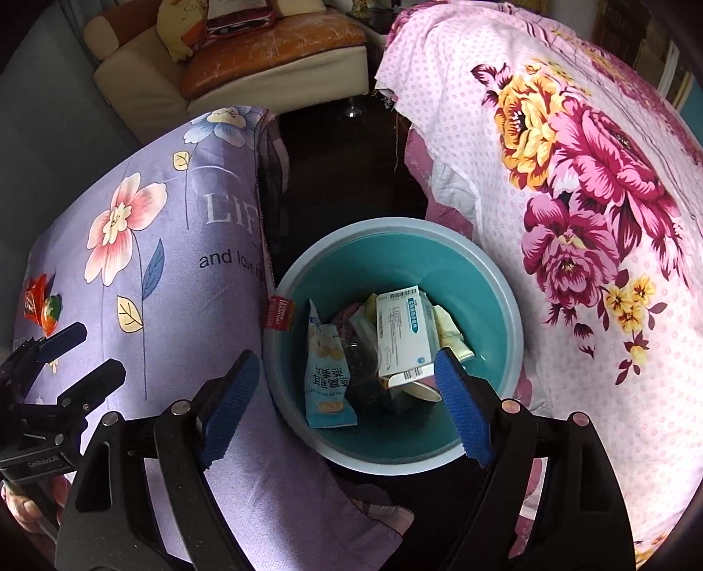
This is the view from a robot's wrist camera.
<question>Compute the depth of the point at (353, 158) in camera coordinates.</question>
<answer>approximately 93.2 cm</answer>
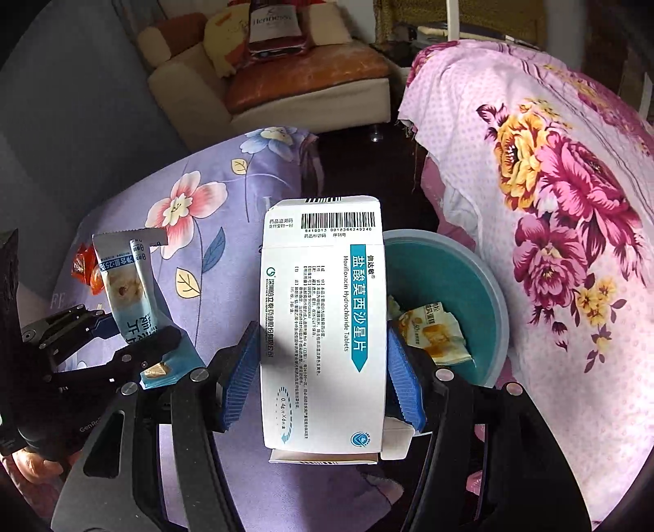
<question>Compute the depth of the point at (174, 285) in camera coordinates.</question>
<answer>approximately 26.3 cm</answer>
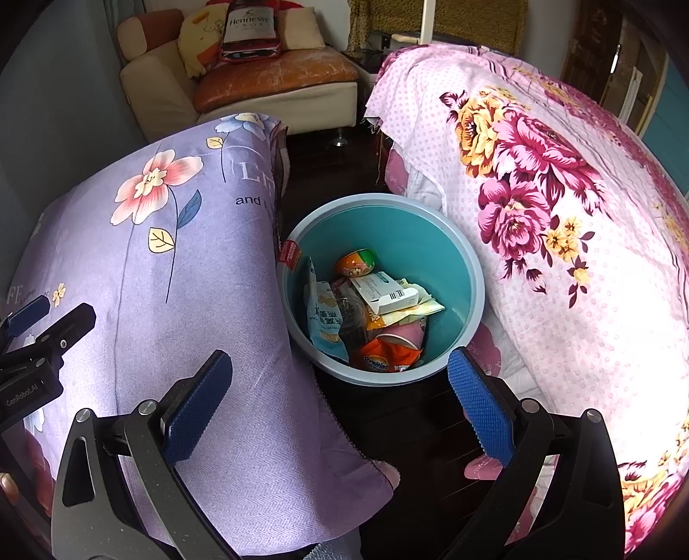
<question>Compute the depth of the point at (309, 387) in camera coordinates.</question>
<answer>approximately 22.6 cm</answer>
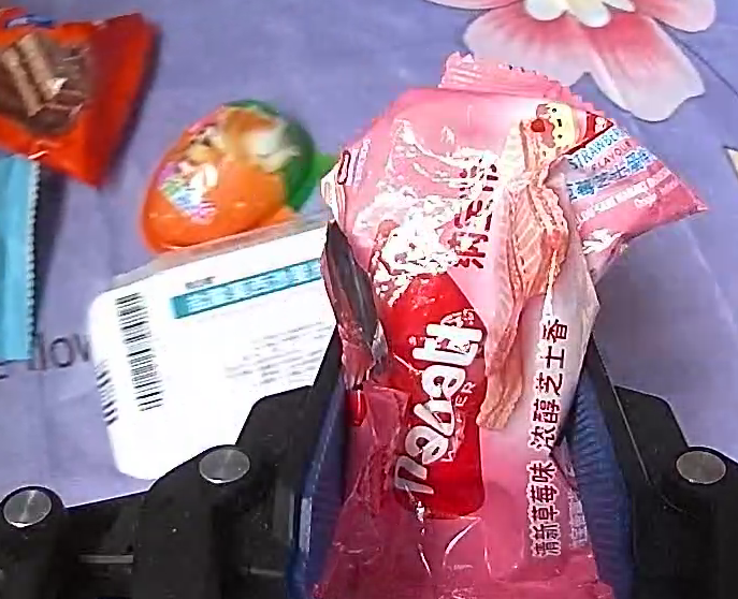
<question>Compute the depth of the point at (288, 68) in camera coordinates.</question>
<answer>approximately 25.7 cm</answer>
